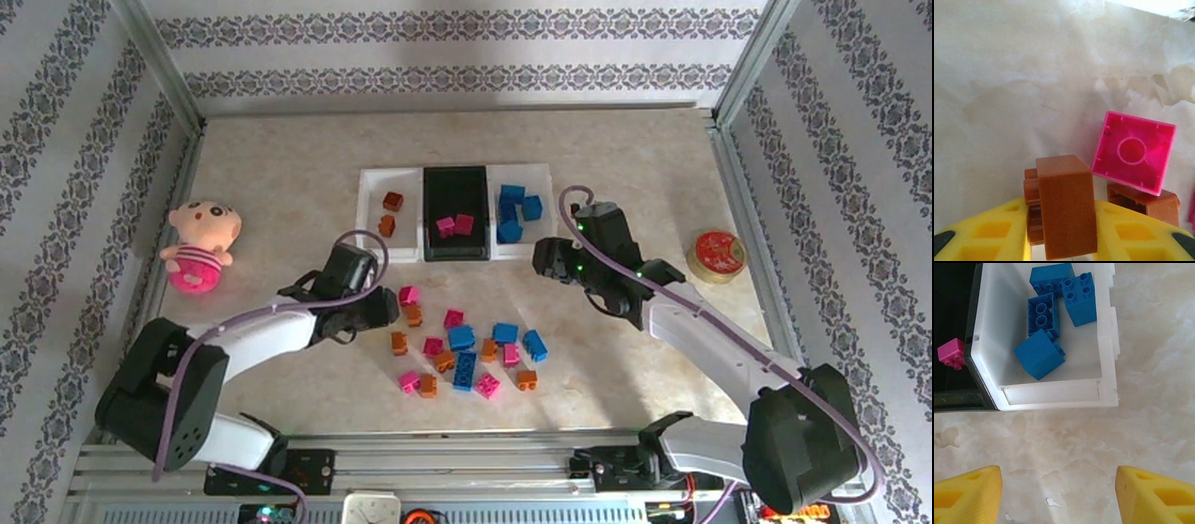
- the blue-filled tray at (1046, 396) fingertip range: 11cm
